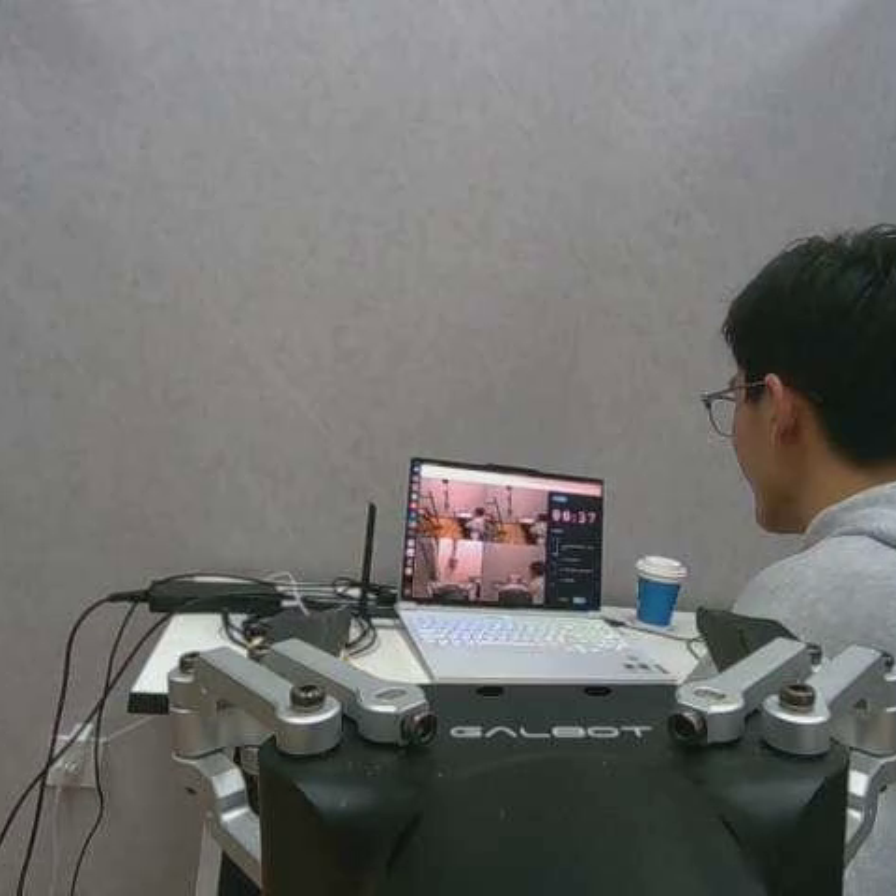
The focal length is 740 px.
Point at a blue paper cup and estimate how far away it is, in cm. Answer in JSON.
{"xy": [661, 577], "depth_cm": 128.8}
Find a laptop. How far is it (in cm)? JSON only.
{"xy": [501, 592], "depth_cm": 118.7}
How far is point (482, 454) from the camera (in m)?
1.38
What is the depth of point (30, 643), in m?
1.23
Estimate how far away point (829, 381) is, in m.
0.55
